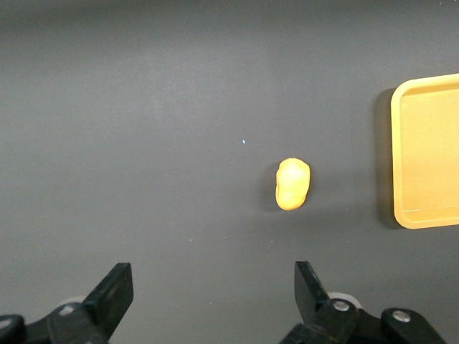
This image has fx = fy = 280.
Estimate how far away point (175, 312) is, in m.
0.587
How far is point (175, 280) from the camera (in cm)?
57.4
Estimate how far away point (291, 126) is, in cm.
50.9
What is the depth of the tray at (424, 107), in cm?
49.6
